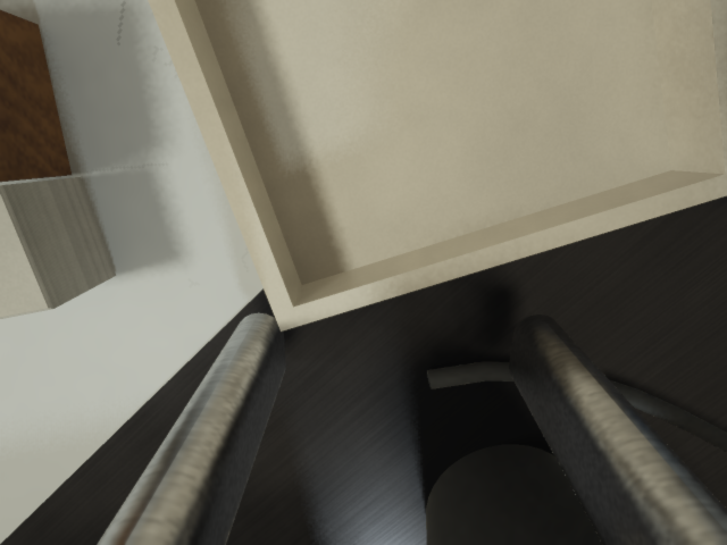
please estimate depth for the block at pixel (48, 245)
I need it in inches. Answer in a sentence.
The block at pixel (48, 245) appears at a camera distance of 4.3 in.
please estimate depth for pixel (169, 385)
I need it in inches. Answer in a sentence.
Pixel (169, 385) appears at a camera distance of 5.7 in.
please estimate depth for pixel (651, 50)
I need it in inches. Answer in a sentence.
Pixel (651, 50) appears at a camera distance of 4.6 in.
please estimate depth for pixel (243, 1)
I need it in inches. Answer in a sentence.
Pixel (243, 1) appears at a camera distance of 4.4 in.
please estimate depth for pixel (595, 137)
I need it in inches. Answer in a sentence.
Pixel (595, 137) appears at a camera distance of 4.8 in.
